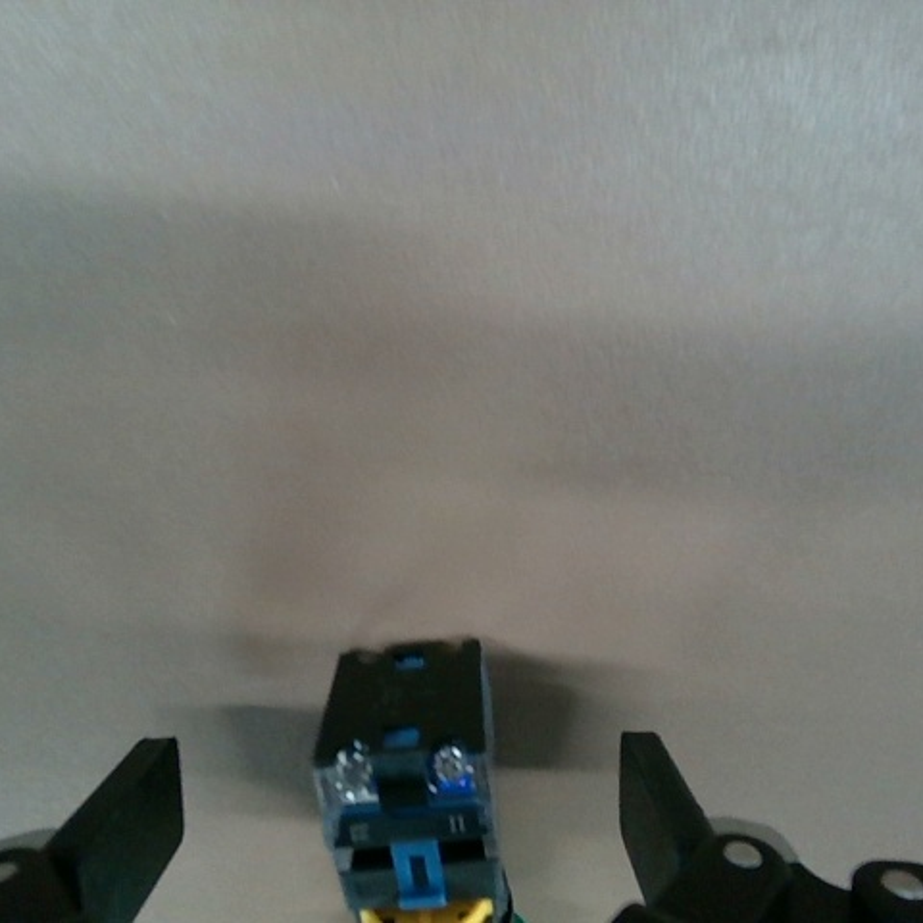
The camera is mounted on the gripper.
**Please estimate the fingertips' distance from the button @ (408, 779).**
4.4 cm

